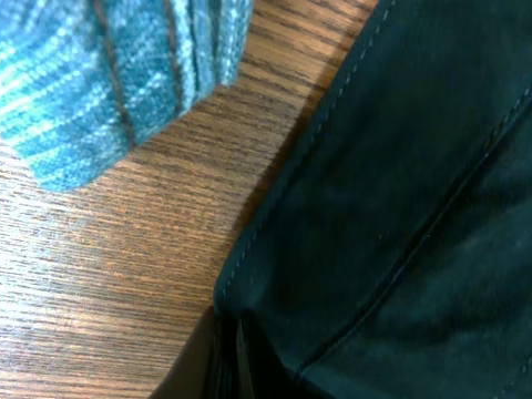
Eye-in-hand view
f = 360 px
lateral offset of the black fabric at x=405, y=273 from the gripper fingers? 1.9 inches right
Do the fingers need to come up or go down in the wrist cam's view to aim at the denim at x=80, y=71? up
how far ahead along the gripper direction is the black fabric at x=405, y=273 0.4 inches
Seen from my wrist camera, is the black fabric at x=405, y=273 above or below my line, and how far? 0.4 inches up
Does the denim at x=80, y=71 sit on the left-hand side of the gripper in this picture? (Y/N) Y
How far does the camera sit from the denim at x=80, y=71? 1.3 inches
